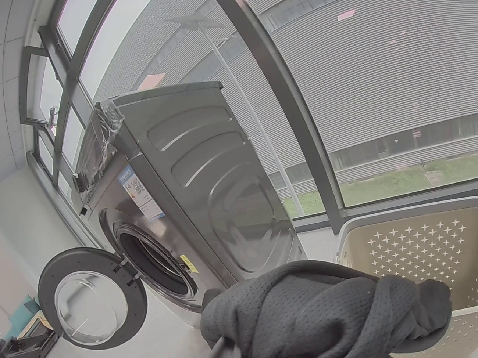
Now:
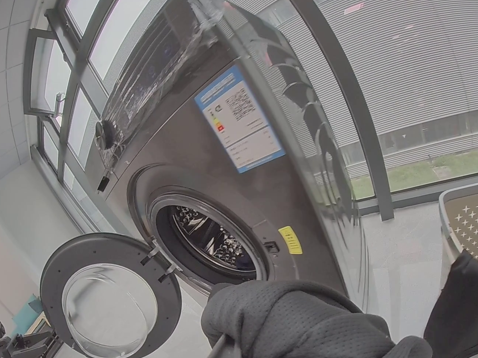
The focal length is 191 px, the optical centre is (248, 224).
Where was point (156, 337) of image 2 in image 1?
[127, 329]
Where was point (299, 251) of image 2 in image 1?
[196, 270]
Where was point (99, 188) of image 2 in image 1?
[81, 213]
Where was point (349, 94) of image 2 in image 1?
[292, 122]
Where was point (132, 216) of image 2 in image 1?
[106, 235]
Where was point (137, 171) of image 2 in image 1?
[102, 209]
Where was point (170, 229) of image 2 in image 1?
[135, 246]
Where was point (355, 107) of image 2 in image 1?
[298, 133]
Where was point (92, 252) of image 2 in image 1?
[77, 262]
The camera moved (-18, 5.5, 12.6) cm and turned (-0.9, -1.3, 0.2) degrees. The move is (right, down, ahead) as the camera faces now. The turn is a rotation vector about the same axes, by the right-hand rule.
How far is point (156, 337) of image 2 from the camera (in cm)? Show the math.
In image 1: (127, 329)
Lens distortion: too large to triangulate
Estimated depth: about 54.6 cm
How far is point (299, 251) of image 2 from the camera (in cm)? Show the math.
In image 1: (196, 270)
Lens distortion: small
Corrected for the turn = (196, 270) rotated by (0.9, 1.3, -0.2) degrees = (201, 267)
Shift in x = 201 - 299 = -98 px
Pixels from centre = 201 - 248 = -47 px
Depth = (focal length * move right - pixels from centre * move ahead) / shift = (191 * (-18) - (-47) * 12.6) / (-98) = (-3438 - (-592.2)) / (-98) = -2845.8 / (-98) = 29.0 cm
